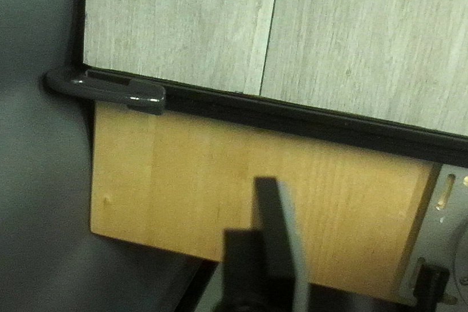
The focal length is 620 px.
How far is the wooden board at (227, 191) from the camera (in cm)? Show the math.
Physical size ~ 28.9 cm
Edge pixels: (94, 162), (415, 233)
Size in pixels = sqrt((415 - 94)**2 + (233 - 162)**2) = 329 px
Distance from the camera = focal length * physical size / size in pixels = 620 * 28.9 / 329 = 54.5 cm
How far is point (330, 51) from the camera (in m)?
0.478
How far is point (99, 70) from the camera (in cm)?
52.7
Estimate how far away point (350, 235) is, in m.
0.526
